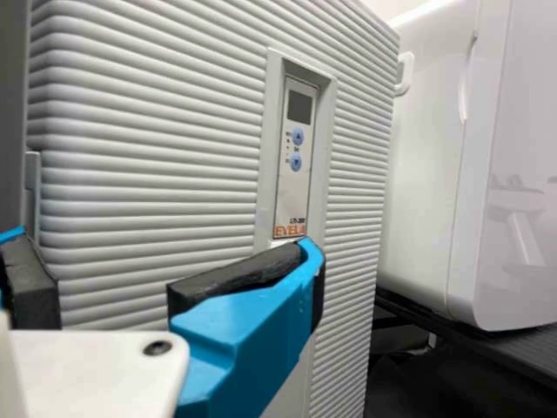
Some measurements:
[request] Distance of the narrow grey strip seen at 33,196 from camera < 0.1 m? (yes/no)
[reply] No
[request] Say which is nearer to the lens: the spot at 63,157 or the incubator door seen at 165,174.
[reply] The spot at 63,157 is nearer.
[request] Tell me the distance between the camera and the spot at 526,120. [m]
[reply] Estimated at 0.410 m.
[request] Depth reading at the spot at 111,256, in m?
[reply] About 0.194 m from the camera.
